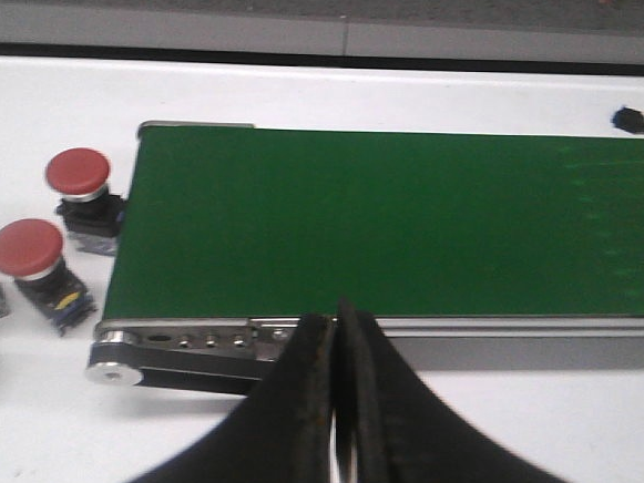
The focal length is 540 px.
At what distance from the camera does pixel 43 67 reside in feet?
1.666

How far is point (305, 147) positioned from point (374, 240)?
0.089 metres

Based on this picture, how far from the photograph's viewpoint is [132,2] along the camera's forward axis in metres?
0.479

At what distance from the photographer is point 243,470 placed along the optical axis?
0.063 m

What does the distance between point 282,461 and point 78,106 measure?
0.485 meters

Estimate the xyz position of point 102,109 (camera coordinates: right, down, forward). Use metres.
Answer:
(-0.192, -0.116, 0.479)

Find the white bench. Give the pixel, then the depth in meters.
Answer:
[46, 427], 0.322 meters

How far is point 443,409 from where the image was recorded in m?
0.078

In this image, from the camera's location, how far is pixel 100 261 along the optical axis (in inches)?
15.33

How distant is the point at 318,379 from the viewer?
0.293ft

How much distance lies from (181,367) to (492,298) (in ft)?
0.576

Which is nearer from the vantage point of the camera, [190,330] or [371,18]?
[190,330]

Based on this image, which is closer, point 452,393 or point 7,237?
point 7,237

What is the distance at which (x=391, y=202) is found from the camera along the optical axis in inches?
13.82

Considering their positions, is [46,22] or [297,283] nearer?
[297,283]

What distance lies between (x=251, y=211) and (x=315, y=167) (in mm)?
56

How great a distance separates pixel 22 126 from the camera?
1.507 ft

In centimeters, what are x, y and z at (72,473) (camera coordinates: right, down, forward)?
(-13.7, 12.7, 30.9)
